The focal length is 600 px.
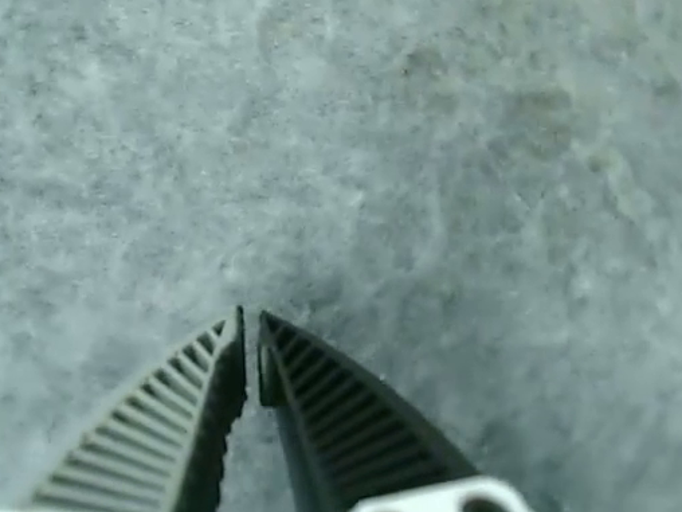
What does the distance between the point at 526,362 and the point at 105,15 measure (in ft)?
0.486

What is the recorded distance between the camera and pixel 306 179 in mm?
164

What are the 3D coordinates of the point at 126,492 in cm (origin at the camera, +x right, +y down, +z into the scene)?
(-2.9, 3.2, 8.1)

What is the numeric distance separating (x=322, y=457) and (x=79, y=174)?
0.108 metres

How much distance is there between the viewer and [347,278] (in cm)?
15.9

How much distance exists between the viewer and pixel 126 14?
16.8 cm

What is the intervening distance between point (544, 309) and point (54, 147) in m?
0.136

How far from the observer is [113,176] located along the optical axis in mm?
158

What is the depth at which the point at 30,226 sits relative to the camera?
6.04 inches

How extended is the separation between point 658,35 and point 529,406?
0.384ft

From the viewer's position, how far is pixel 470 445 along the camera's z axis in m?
0.152

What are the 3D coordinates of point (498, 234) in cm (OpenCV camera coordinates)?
(4.2, -0.6, 16.5)

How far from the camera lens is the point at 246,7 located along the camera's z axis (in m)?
0.174

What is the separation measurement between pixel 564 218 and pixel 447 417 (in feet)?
0.205

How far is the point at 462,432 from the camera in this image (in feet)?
0.500

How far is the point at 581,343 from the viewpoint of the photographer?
6.28 inches

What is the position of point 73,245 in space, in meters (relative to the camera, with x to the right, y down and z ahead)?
(-0.069, -0.003, 0.153)

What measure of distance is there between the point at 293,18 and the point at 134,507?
0.461ft
